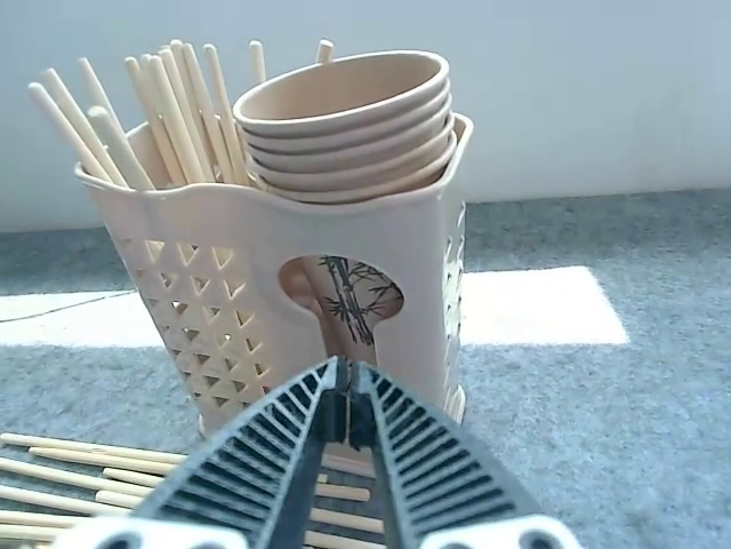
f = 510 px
Between the point at <548, 507> and the cream basket at <287, 297>, the one that lies farther from the camera is the point at <548, 507>.
Between the point at <38, 312> and the point at <231, 381>, the one that lies farther from the camera is the point at <38, 312>.
Between the point at <299, 283> and the point at <571, 500>, the one that lies farther from the camera is the point at <571, 500>.
Between the point at <557, 293> and the point at <714, 491>, the one that lies farther from the camera is the point at <557, 293>.
The distance of the cream basket at <287, 297> from the point at <571, 500> is about 6.4 inches.
